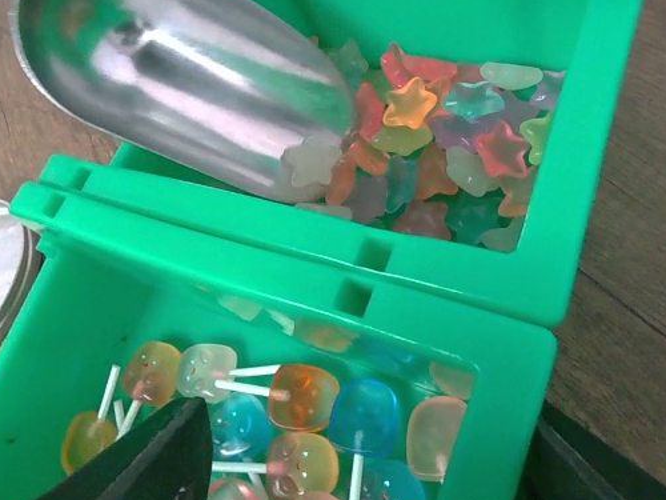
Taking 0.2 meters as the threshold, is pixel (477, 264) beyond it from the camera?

nope

